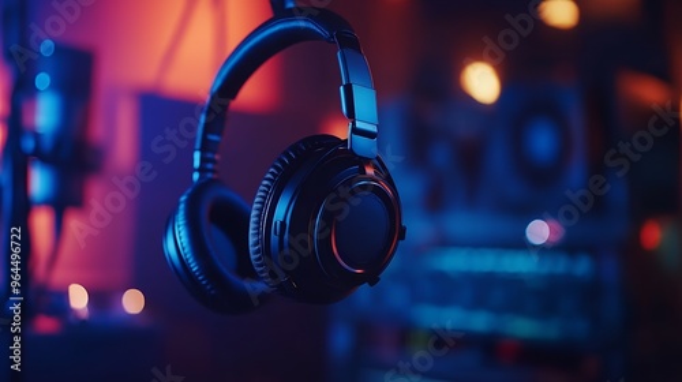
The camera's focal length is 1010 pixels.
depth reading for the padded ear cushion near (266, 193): 62.2 centimeters.
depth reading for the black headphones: 61.3 centimeters.
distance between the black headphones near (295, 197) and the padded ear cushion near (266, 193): 2.0 centimeters.
